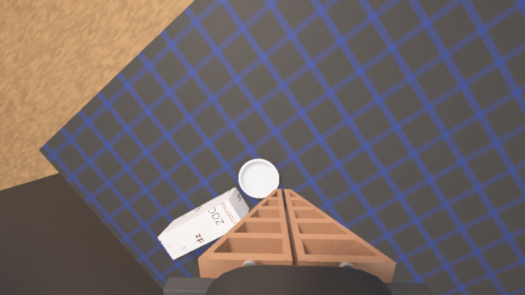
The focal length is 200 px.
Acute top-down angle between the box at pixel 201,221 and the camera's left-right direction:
31 degrees
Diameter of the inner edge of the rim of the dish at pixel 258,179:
2.5 inches
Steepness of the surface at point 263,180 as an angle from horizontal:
0 degrees
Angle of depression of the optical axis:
77 degrees
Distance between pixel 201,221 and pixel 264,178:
4.9 inches
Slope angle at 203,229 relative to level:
0 degrees
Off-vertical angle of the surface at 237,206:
1 degree
